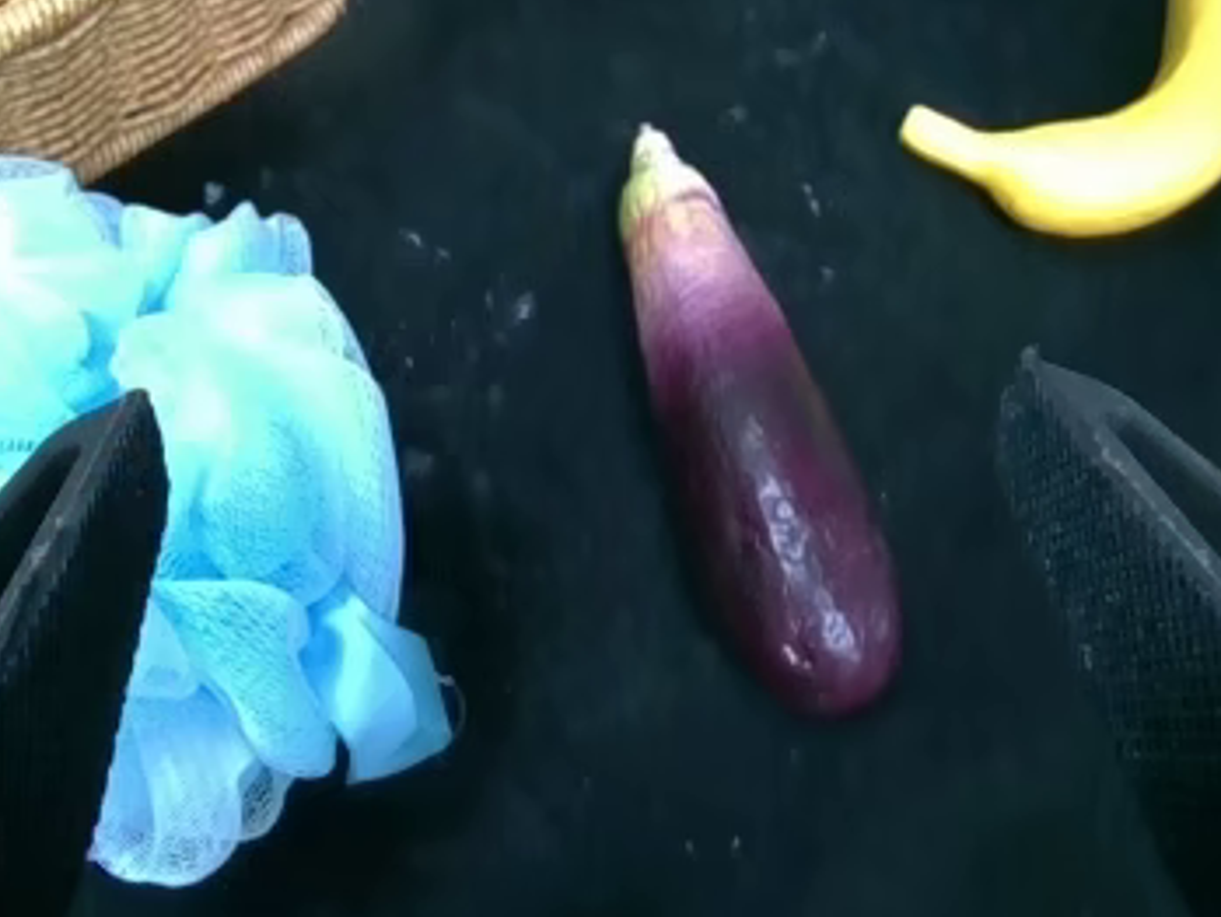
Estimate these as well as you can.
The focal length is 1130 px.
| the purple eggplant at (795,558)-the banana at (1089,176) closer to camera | The purple eggplant |
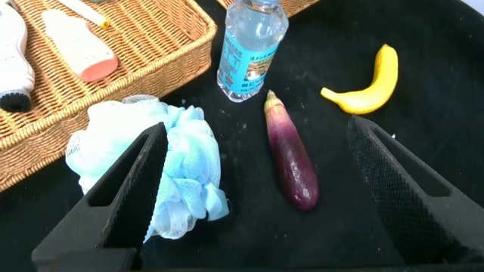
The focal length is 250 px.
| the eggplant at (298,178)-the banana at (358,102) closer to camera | The eggplant |
